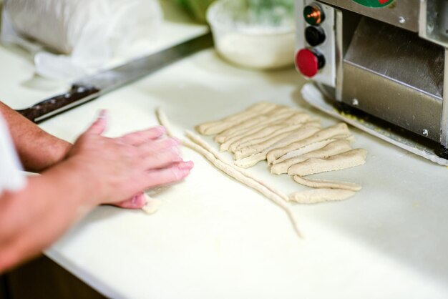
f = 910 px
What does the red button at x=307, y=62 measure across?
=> 0.04 m or so.
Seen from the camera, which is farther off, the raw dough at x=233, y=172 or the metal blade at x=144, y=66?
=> The metal blade is the farther one.
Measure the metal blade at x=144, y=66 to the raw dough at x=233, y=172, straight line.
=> About 0.40 m, straight-line.
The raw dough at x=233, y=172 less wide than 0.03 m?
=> Yep
